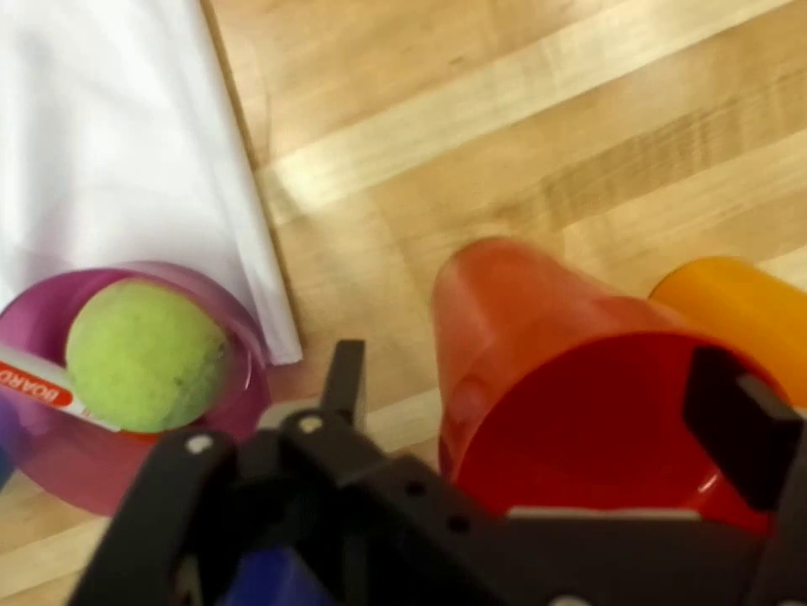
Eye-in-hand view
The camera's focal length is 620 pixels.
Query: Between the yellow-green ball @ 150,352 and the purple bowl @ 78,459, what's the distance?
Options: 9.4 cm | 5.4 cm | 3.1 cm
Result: 9.4 cm
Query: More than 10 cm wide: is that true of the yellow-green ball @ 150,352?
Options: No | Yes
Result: No
